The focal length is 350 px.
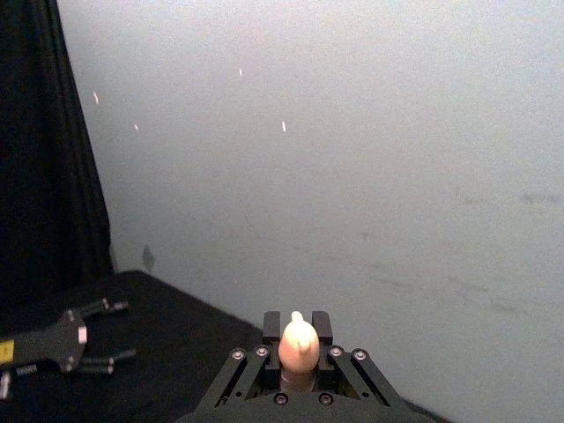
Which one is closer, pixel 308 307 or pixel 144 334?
pixel 308 307

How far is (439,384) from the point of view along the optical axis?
431mm

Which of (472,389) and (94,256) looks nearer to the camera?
(472,389)

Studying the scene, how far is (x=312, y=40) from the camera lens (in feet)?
1.425

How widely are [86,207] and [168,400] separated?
25.98 inches

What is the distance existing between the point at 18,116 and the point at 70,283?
457 mm

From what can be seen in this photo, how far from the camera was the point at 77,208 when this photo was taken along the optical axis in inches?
36.66

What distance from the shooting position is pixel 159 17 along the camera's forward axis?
24.54 inches

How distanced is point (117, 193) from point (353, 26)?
739 millimetres

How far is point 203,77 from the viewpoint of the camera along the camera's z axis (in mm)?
584

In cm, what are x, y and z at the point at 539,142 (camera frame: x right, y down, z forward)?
(23.4, -6.3, 31.0)

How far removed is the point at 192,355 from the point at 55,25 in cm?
88.1

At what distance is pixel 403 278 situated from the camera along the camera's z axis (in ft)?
1.411

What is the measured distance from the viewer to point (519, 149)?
1.053 ft

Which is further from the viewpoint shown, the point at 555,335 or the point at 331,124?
the point at 331,124

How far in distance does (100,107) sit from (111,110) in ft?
0.203

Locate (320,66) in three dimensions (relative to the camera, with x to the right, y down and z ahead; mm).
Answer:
(51, -183, 435)

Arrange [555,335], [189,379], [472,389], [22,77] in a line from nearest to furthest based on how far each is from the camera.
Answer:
[555,335] < [472,389] < [189,379] < [22,77]

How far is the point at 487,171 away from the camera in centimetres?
34.2

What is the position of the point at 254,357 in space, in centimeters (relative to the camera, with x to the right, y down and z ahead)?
(-1.0, 5.4, 12.9)

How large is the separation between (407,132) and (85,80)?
83.6 centimetres

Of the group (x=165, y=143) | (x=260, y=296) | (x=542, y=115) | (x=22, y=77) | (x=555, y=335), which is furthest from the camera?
(x=22, y=77)

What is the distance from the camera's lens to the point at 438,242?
15.38 inches
